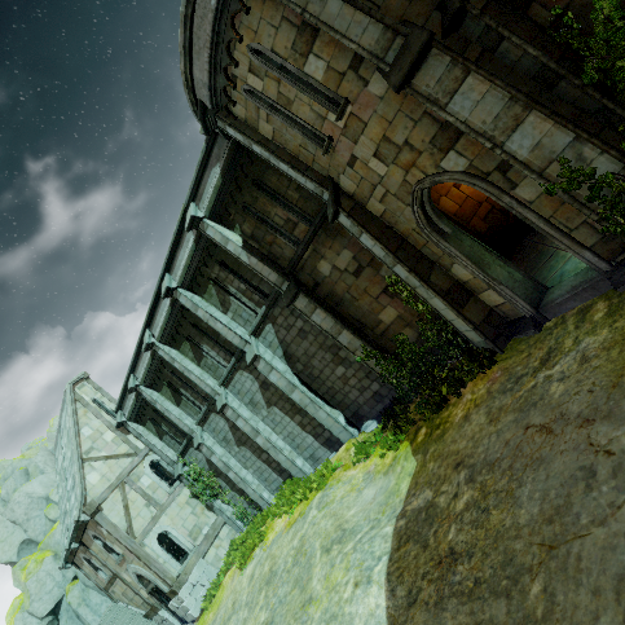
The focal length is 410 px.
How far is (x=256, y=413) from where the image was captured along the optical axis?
61.1ft

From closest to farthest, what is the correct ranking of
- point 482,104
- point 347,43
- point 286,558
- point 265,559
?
point 482,104, point 347,43, point 286,558, point 265,559

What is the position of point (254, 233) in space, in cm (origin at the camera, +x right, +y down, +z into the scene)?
(-210, -280, 1439)

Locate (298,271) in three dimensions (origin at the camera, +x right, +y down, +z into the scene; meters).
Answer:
(-0.55, -1.46, 14.40)

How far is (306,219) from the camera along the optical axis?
13512 mm

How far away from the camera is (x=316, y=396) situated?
16.2 metres

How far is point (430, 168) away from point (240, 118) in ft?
17.6

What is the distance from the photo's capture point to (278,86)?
9127 millimetres

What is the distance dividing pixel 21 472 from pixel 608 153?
4308 cm

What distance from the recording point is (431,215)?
9.64m

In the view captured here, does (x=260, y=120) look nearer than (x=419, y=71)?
No

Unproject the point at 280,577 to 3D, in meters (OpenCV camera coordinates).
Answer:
(-0.99, 7.60, 12.23)

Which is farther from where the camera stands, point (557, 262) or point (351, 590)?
point (557, 262)

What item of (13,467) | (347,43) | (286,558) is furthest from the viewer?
(13,467)

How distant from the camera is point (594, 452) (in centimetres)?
585

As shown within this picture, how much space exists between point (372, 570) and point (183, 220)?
12.3 m

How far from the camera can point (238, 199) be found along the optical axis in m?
14.0

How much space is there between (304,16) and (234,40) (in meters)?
2.00

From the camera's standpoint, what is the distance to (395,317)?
13509mm

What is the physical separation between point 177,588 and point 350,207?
1965 cm

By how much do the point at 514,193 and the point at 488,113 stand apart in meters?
1.70

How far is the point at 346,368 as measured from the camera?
15.2m

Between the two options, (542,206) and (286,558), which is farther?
(286,558)
